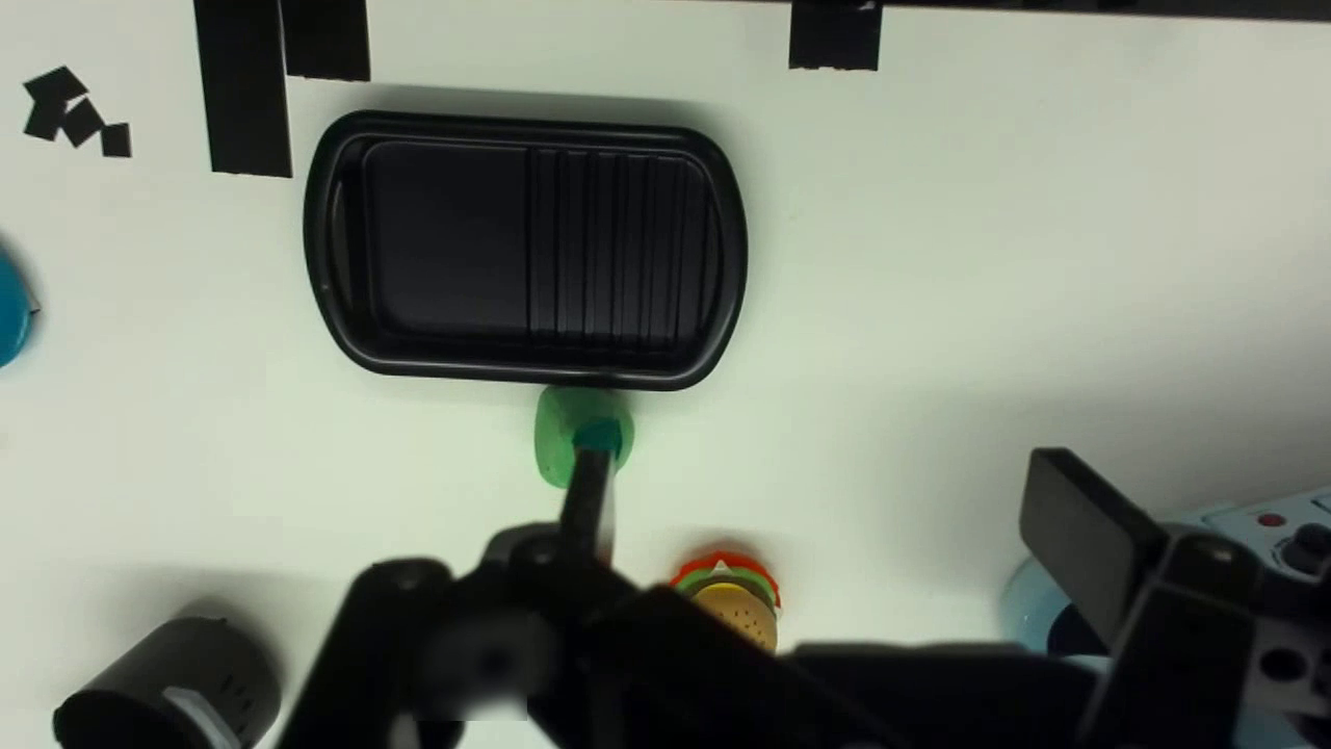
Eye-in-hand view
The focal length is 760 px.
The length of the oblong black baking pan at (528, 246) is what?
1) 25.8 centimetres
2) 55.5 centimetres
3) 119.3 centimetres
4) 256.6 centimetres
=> 1)
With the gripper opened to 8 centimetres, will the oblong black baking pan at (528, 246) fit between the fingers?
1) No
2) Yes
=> 1)
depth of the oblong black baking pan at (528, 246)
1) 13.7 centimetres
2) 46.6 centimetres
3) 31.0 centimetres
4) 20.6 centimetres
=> 2)
